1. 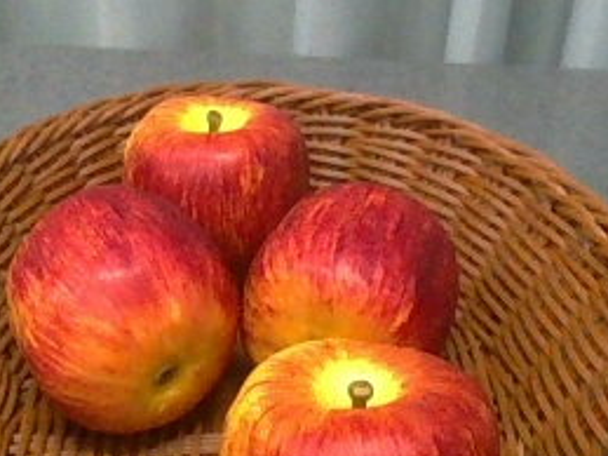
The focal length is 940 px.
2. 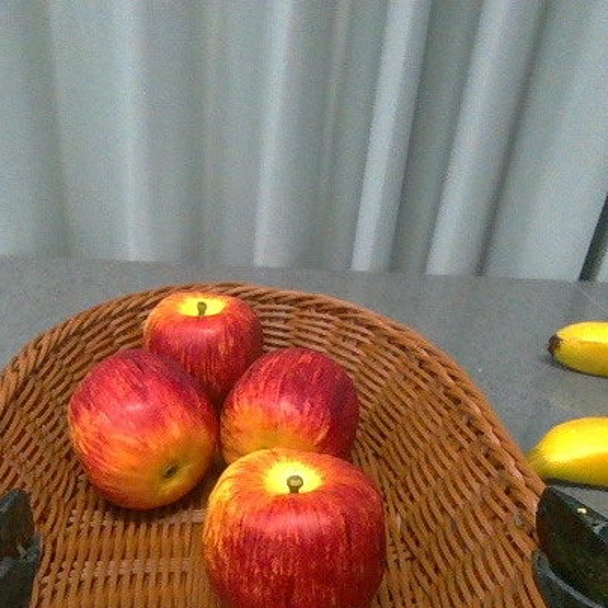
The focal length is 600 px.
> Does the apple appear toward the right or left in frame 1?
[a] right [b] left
[b]
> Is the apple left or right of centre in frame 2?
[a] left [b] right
[a]
